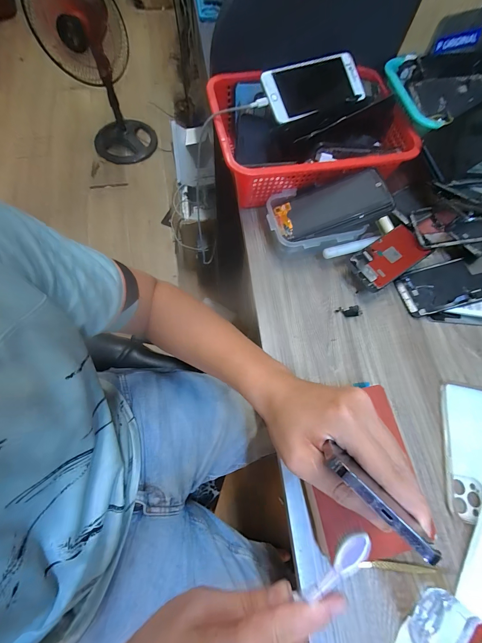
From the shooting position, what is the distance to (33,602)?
0.255 meters

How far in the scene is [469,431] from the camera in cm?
35.9

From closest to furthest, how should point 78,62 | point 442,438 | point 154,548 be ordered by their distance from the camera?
point 442,438
point 154,548
point 78,62

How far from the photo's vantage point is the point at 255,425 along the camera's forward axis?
1.664 feet

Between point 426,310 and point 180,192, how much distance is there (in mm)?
877

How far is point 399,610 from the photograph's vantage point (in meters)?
0.293

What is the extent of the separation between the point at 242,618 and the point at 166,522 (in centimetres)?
26.7

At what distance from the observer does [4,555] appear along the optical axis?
22.2 cm

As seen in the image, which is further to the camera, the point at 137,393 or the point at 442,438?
the point at 137,393

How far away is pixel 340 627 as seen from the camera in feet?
0.938

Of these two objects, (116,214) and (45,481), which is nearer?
(45,481)

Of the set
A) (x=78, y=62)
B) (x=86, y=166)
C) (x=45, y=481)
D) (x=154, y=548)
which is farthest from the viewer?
(x=86, y=166)

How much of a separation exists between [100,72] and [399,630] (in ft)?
5.890

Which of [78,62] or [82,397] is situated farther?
[78,62]

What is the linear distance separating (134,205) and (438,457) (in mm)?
1488

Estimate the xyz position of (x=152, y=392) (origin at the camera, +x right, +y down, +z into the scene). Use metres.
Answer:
(-0.153, 0.122, 0.484)

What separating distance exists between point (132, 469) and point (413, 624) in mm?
359

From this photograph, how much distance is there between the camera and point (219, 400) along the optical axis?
490 millimetres

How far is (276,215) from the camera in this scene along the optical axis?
419 mm

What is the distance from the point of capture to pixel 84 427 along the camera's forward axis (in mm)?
288

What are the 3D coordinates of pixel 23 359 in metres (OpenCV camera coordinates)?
(-0.167, 0.029, 0.216)

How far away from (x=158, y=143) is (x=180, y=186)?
66.0cm

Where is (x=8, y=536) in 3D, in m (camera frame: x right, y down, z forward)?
(-0.188, 0.174, 0.227)
